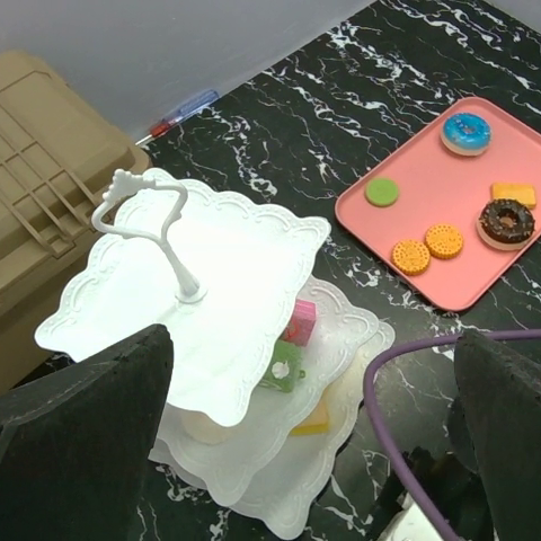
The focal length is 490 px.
Q: Estimate depth: the chocolate donut seen at [505, 222]. I need it in inches.
A: Approximately 24.0 inches.
Q: Any idea how wide the blue-topped pastry seen at [466, 134] is in inches?
A: Approximately 2.5 inches.
Q: Is the chocolate donut seen at [505, 222] more than 5 inches wide, edge to edge?
A: No.
Q: How far into the scene is the blue-topped pastry seen at [466, 134], counting from the camera in inches?
A: Approximately 26.4 inches.
Q: Give me the depth of the green disc seen at [382, 188]. I need it in inches.
A: Approximately 25.8 inches.
